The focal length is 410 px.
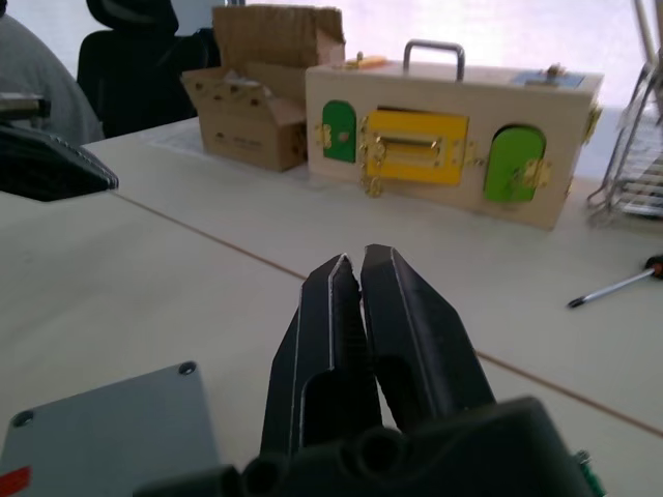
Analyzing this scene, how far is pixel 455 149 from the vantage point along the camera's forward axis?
40.9 centimetres

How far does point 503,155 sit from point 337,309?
0.360 metres

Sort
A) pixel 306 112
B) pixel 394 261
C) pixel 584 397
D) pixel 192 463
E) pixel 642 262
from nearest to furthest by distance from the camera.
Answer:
pixel 394 261, pixel 192 463, pixel 584 397, pixel 642 262, pixel 306 112

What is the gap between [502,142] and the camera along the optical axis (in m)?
0.378

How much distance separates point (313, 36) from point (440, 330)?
61.0cm

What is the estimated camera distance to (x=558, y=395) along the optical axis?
0.227m

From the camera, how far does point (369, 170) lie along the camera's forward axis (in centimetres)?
45.4

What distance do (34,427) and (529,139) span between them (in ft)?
1.317

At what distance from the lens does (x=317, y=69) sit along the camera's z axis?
1.522 feet

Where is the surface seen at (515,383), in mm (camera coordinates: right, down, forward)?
(107, 80, 234)

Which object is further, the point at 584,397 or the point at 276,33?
the point at 276,33

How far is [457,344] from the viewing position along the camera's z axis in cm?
6.7

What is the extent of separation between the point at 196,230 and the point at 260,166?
0.593ft

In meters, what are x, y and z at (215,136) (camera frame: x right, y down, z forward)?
(-0.160, -0.153, 0.558)

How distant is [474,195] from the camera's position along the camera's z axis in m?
0.423

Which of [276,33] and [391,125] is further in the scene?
[276,33]

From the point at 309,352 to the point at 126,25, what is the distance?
3.557 ft

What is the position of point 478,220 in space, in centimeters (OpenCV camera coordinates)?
(15.2, -2.8, 41.9)

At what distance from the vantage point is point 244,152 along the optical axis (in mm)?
537

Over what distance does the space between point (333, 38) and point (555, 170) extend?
0.418 m

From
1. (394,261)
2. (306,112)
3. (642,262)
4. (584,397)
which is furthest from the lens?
(306,112)

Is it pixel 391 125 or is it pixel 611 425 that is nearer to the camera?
pixel 611 425

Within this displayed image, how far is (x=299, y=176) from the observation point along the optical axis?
50.2 centimetres
